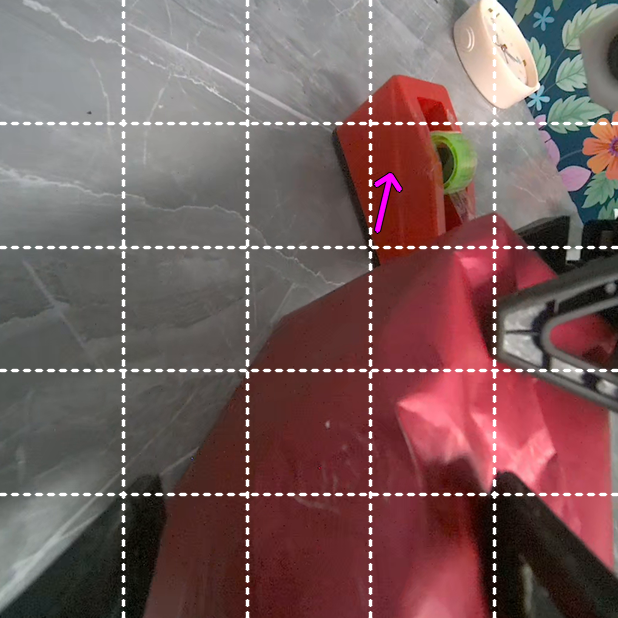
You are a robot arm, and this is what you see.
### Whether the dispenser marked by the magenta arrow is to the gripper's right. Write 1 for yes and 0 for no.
1

